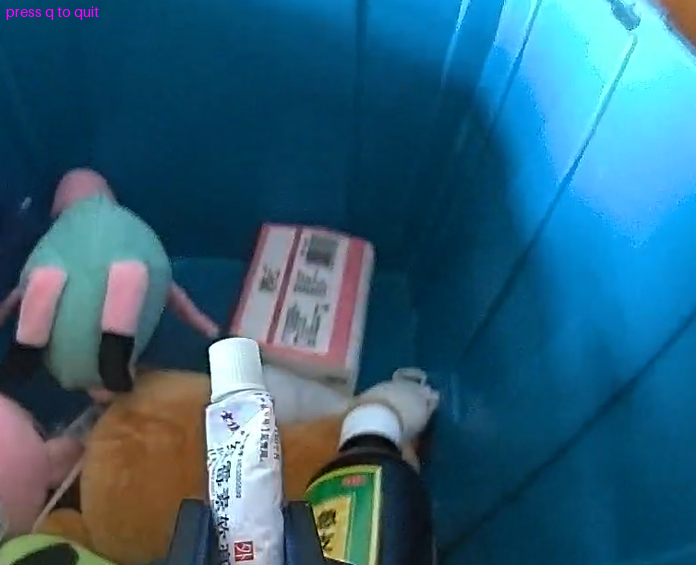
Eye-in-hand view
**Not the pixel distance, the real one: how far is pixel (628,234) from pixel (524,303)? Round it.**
8 cm

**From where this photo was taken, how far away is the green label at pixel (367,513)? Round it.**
17 cm

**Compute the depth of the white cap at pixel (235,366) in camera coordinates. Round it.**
12 cm

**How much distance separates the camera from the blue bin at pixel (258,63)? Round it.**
32 cm

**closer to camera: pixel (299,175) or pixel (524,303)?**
pixel (524,303)

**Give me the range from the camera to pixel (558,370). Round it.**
22 cm

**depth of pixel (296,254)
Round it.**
33 cm

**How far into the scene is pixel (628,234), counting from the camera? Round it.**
18 cm

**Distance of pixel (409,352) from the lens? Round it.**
40 cm

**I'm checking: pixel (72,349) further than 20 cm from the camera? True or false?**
true

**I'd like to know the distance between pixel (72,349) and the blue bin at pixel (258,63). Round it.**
20 cm

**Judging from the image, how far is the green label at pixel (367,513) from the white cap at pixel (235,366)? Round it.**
7 cm

